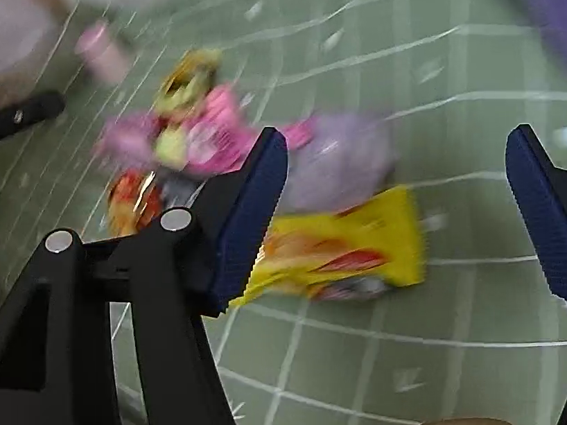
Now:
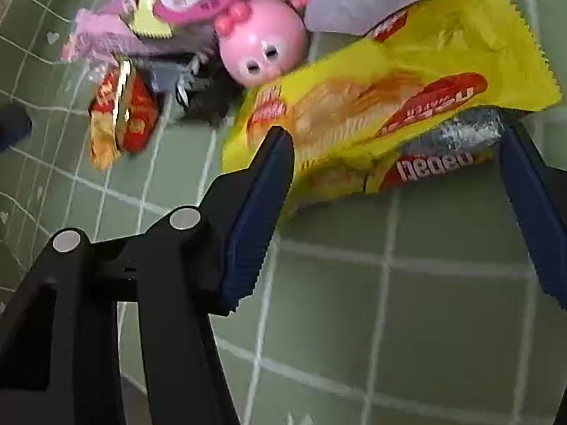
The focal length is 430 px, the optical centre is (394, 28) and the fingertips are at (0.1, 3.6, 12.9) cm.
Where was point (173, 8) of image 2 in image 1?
[196, 161]
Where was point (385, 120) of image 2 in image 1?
[324, 263]
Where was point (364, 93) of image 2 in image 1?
[316, 245]
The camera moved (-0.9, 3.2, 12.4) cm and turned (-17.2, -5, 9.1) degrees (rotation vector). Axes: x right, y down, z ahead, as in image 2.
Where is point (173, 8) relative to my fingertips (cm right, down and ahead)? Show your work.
In image 1: (196, 161)
Lens distortion: too large to triangulate
Estimated depth ≈ 16.3 cm
Right of the camera ≈ -9.3 cm
Down from the camera ≈ -0.8 cm
Offset = (right, down, depth) - fingertips = (-9.3, -0.8, 16.3) - (0.1, 3.6, 12.9) = (-9.4, -4.4, 3.4) cm
Between the fingers? no
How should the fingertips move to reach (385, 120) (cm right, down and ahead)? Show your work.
In image 1: (324, 263)
Lens distortion: too large to triangulate
Estimated depth ≈ 12.6 cm
Right of the camera = (x - centre x) · depth / focal length = (385 - 394) · 12.6 / 430 = -0.3 cm
Down from the camera = (y - centre y) · depth / focal length = (120 - 28) · 12.6 / 430 = 2.7 cm
Offset = (right, down, depth) - fingertips = (-0.3, 2.7, 12.6) - (0.1, 3.6, 12.9) = (-0.4, -0.9, -0.3) cm
Between the fingers? yes
